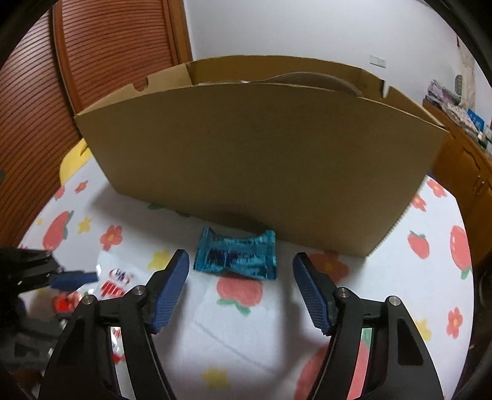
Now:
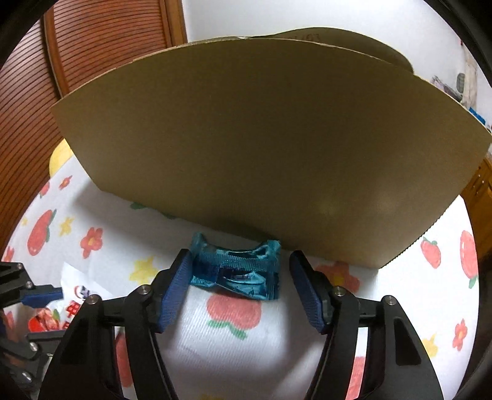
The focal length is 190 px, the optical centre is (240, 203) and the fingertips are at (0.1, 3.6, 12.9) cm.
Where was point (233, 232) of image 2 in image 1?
[236, 225]
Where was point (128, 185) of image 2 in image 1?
[145, 189]
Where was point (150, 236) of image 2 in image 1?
[165, 232]
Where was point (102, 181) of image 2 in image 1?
[121, 185]
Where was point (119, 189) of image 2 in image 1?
[136, 192]
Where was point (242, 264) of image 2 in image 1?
[245, 250]
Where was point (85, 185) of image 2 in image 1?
[102, 189]
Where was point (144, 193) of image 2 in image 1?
[159, 195]
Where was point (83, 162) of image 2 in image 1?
[105, 167]
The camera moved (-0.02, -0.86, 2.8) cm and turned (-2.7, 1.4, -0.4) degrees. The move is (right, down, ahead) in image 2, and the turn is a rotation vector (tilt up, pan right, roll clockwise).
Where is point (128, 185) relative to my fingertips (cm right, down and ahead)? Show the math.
Match in image 1: (145, 189)
Lens distortion: too large to triangulate
Depth by eye ≈ 14.0 cm
Right of the camera ≈ -9.5 cm
Down from the camera ≈ -1.5 cm
Offset = (right, down, depth) − fingertips = (-9.5, -1.5, 14.0) − (0.1, 3.6, 12.9) = (-9.6, -5.1, 1.1) cm
Is that point where the fingertips would close? no
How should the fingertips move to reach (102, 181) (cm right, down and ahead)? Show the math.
Match in image 1: (121, 185)
Lens distortion: too large to triangulate
Depth by eye ≈ 16.2 cm
Right of the camera ≈ -14.8 cm
Down from the camera ≈ -2.4 cm
Offset = (right, down, depth) − fingertips = (-14.8, -2.4, 16.2) − (0.1, 3.6, 12.9) = (-14.9, -6.0, 3.3) cm
Is that point where the fingertips would close? no
